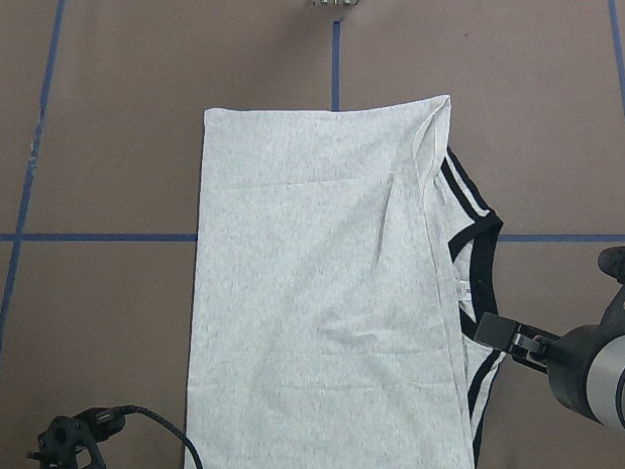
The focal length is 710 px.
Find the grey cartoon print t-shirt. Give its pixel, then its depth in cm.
(338, 374), 82.7 cm
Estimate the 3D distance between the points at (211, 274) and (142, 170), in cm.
18.9
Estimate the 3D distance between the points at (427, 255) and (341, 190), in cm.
14.4
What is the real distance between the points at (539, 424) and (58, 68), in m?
0.803
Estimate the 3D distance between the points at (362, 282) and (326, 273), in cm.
4.7
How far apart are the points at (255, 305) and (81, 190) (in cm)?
29.1
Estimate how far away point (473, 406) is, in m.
0.814
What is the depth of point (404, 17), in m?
1.027
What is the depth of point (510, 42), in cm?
101.5
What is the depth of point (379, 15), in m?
1.025
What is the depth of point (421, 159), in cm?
90.1
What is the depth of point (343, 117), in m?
0.946
